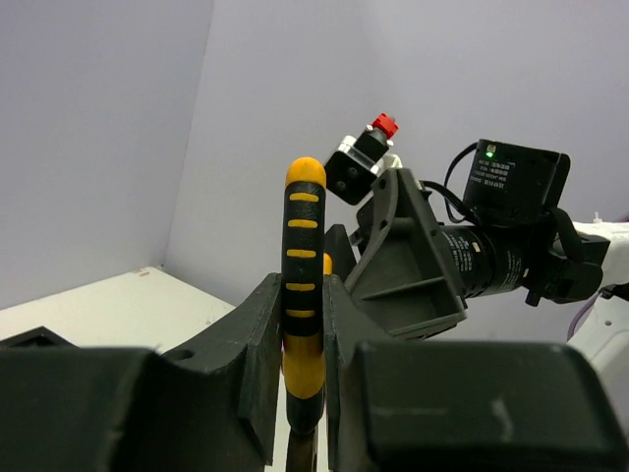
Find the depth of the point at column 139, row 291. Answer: 0.831 metres
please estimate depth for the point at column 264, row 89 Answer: 0.800 metres
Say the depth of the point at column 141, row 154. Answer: 0.779 metres
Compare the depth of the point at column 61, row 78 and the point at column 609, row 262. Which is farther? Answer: the point at column 61, row 78
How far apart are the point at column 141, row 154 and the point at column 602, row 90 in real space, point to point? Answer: 0.837 metres
